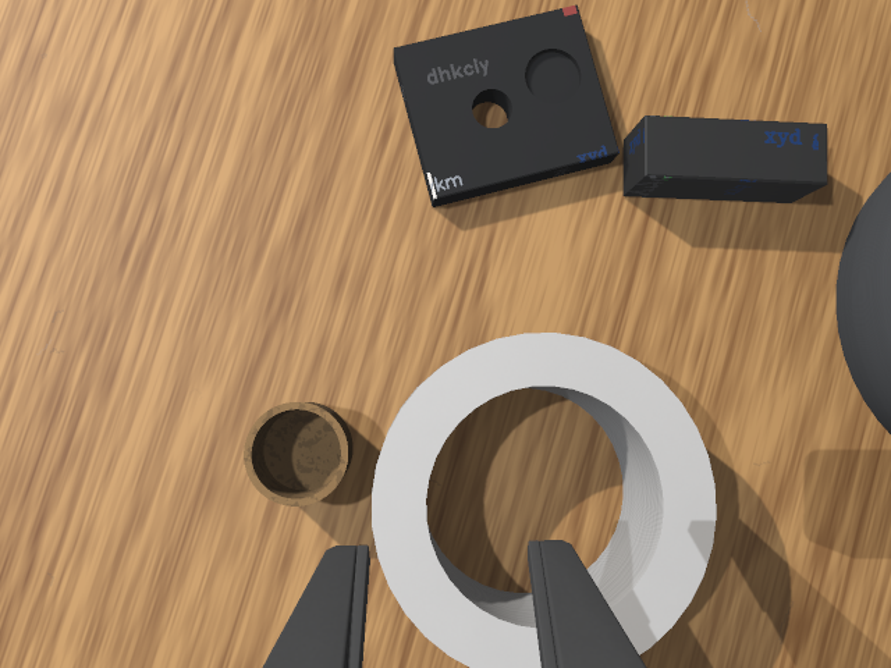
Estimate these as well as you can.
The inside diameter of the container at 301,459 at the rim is 30mm.
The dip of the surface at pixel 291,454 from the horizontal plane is 0 deg.
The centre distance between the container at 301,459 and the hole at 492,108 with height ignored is 143mm.
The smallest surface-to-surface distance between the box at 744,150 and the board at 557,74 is 5mm.
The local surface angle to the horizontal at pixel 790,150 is 0 deg.
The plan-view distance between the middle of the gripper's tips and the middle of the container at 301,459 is 43mm.
